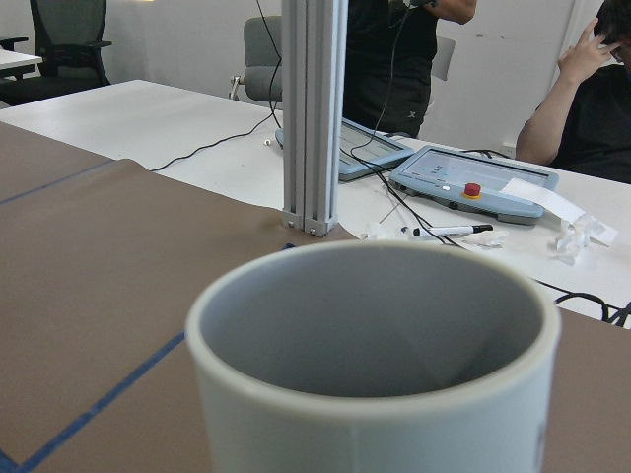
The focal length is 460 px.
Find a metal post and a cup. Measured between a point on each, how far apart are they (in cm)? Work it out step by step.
Metal post: at (314, 108), depth ≈ 49.1 cm
Cup: at (375, 356), depth ≈ 12.4 cm
Difference across the image ≈ 17.0 cm
Depth difference = 49.1 - 12.4 = 36.7 cm
Distance = sqrt(difference across the image^2 + depth difference^2) = sqrt(17.0^2 + 36.7^2) = 40.4 cm
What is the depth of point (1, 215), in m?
0.611
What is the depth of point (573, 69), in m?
1.201
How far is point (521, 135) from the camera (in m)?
1.307
